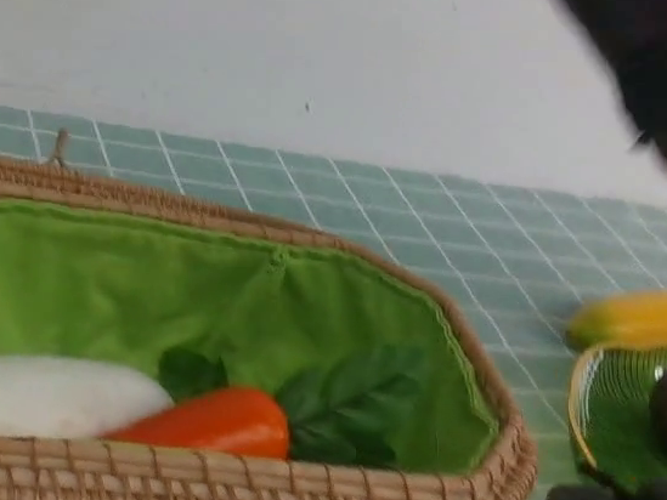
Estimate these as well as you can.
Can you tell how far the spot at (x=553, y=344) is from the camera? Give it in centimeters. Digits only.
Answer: 70.5
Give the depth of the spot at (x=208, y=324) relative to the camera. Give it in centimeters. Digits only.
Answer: 46.4
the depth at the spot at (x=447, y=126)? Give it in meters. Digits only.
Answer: 0.848
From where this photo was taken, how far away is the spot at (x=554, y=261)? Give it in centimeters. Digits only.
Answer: 80.9
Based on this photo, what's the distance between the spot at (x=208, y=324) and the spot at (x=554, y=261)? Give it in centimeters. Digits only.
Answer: 40.4
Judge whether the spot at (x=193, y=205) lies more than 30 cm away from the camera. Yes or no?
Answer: yes
